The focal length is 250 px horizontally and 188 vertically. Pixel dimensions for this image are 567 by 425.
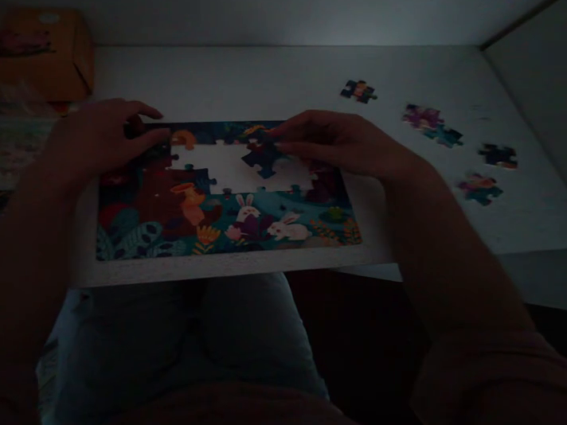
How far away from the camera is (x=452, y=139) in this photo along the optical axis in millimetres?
434

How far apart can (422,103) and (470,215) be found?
225 millimetres

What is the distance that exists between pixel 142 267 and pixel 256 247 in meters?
0.133

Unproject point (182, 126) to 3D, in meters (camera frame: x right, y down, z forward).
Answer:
(-0.131, -0.152, 0.296)

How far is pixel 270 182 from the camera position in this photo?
31.9 cm

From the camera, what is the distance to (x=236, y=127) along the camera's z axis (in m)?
0.323

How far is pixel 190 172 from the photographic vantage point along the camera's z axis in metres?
0.287

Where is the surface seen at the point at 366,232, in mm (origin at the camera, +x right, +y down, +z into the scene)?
(94, 30, 349)

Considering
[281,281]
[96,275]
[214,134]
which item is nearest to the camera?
[96,275]

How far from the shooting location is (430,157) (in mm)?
416

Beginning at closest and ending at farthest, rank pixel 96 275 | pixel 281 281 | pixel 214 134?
1. pixel 96 275
2. pixel 214 134
3. pixel 281 281

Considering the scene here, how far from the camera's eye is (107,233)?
238mm

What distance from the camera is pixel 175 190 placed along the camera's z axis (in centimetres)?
27.4

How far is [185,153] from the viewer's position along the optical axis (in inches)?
11.38

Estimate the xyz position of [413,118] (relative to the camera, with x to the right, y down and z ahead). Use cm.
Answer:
(18.3, -18.6, 42.2)

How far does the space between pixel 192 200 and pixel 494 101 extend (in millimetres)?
514

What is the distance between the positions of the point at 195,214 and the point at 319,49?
40.3 centimetres

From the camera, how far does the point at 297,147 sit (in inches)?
11.40

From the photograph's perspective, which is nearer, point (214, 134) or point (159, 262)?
point (159, 262)

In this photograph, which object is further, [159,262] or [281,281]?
[281,281]

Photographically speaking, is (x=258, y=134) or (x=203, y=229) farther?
(x=258, y=134)

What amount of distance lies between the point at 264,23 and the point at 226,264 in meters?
0.490

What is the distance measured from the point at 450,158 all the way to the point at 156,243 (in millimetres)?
431
